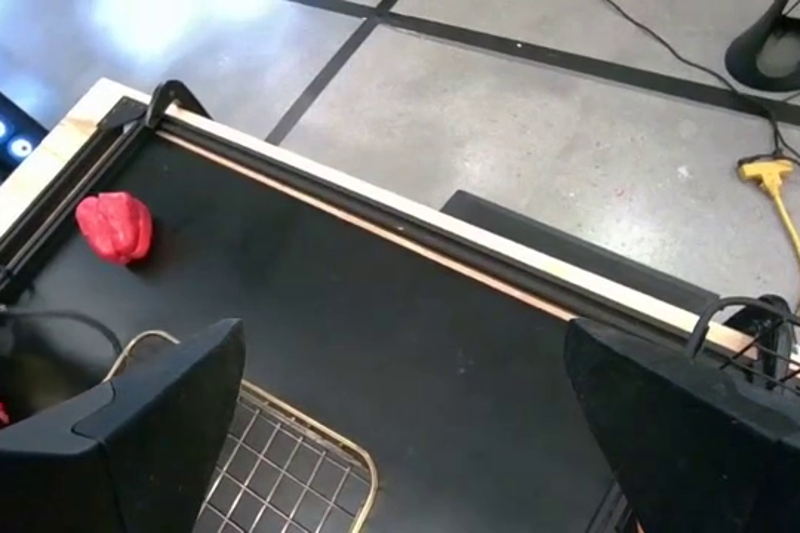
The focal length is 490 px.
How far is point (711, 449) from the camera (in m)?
0.068
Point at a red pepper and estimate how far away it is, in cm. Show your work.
Position in the image: (114, 221)
Opposite edges: (105, 193), (128, 262)
Size in pixels = √((128 − 105)² + (262 − 193)²) = 73 px
True size ≈ 7.9 cm
Distance from the camera = focal length × true size ÷ size in pixels = 490 × 7.9 ÷ 73 = 53.0 cm
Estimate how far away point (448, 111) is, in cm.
158.2
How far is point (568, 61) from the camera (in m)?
1.544
